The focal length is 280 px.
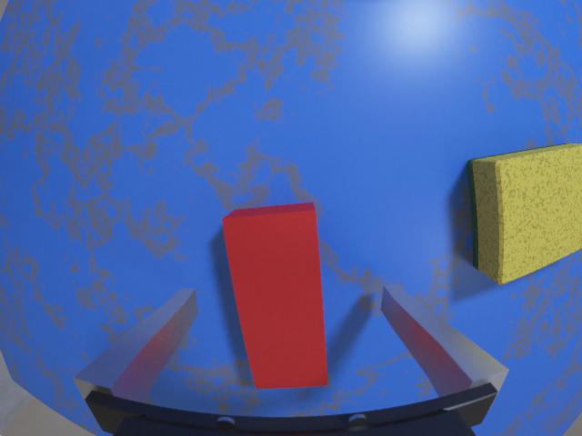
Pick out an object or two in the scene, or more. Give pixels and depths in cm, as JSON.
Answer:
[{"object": "sponge", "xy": [525, 209], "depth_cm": 12.1}, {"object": "block", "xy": [278, 292], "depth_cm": 14.0}]

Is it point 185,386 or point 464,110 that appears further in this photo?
point 185,386

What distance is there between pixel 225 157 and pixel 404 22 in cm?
13.6

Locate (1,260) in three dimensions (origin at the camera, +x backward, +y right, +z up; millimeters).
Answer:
(-178, -294, -43)

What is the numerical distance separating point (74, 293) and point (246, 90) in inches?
8.02

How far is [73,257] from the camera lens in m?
0.171

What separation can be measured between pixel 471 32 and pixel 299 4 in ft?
0.371

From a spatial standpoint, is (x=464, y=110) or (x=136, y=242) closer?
(x=464, y=110)

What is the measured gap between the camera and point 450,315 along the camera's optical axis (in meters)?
0.169

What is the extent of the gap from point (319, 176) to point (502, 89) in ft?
0.459

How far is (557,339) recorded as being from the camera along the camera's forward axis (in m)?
0.175

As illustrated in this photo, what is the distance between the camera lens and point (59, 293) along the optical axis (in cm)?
17.9

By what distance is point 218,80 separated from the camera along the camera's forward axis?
14.5 cm

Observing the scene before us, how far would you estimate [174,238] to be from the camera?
16.4 cm

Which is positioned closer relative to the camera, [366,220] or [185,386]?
[366,220]

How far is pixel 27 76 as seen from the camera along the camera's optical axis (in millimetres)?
143

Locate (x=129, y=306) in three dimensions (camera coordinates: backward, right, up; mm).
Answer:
(-176, -117, -64)

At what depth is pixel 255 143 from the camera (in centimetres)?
15.2
